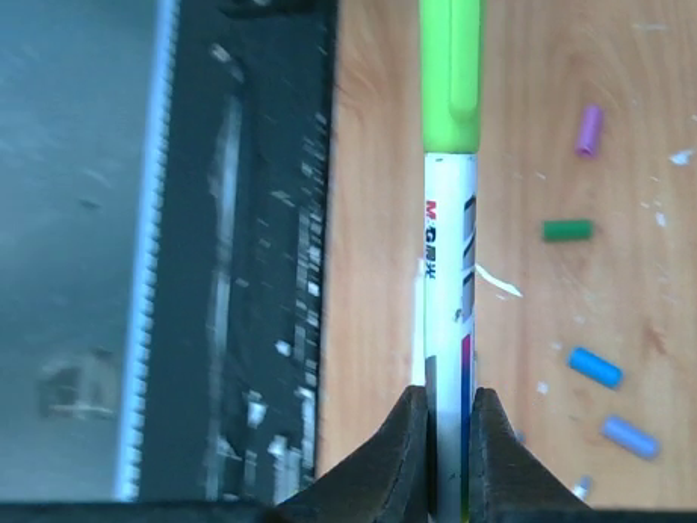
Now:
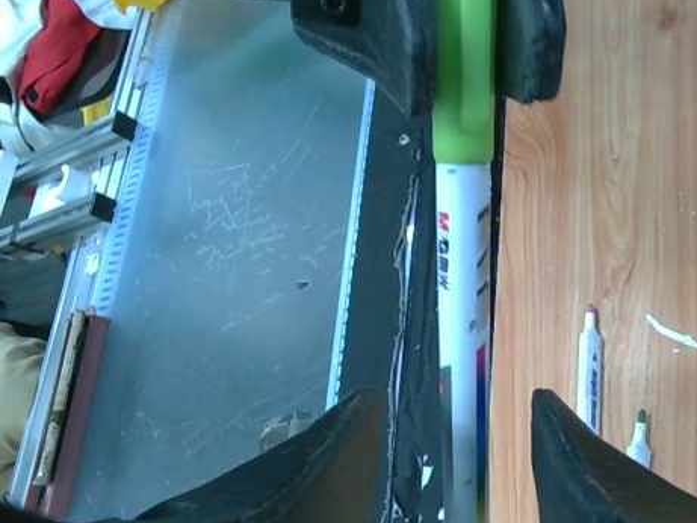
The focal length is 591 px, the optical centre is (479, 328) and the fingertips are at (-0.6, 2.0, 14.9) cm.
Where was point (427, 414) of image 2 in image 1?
[257, 352]
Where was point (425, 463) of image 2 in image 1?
[255, 400]
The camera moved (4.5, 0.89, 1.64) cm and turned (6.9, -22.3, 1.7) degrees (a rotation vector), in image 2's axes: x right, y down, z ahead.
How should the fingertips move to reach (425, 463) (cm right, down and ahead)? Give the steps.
Same point in image 1: (255, 400)
Lens distortion: small
Corrected for the turn = (255, 400) rotated by (-6.9, 22.3, -1.7) degrees = (496, 470)
Disparity in x = 496 − 425 = 71 px
Pixels from centre = 496 − 479 = 17 px
Depth = (focal length × move right − pixels from centre × move ahead) ÷ disparity = (591 × 4.5 − 17 × 1.64) ÷ 71 = (2659.5 − 27.88) ÷ 71 = 2631.62 ÷ 71 = 37.1 cm
Right of the camera = (x − centre x) × depth ÷ focal length = (425 − 479) × 37.1 ÷ 591 = -3.4 cm
Down from the camera = (y − centre y) × depth ÷ focal length = (463 − 328) × 37.1 ÷ 591 = 8.5 cm
From the fingertips = (right, down, depth) − fingertips = (-3.4, 8.5, 37.1) − (-0.6, 2.0, 14.9) = (-2.8, 6.5, 22.2) cm
Between the fingers? no
